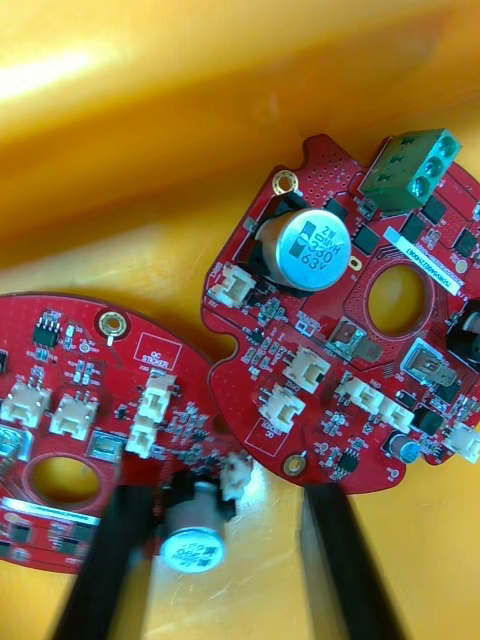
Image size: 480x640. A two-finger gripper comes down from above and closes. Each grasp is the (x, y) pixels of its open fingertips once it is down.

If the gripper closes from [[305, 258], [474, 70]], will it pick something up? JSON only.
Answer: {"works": false, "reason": "blocked"}

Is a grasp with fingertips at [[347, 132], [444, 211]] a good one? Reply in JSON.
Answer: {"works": true}

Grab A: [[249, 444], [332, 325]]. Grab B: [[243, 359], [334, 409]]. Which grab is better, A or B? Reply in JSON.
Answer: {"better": "A", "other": "blocked"}

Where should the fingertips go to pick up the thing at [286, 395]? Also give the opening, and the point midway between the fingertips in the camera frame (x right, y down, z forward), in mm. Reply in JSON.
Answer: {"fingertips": [[255, 443], [331, 329]], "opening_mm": 34, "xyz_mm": [15, 19, 97]}

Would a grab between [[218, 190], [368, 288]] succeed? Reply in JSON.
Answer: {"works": true}

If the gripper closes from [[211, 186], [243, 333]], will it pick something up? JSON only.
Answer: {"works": false, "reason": "slips"}

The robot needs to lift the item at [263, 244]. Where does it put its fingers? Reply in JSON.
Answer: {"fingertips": [[258, 156], [304, 330]]}

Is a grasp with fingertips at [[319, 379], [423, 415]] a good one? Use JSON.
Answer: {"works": false, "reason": "blocked"}

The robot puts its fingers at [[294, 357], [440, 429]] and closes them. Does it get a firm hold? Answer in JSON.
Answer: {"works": false, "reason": "blocked"}

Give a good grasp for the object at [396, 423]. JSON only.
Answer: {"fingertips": [[341, 439], [406, 348]]}

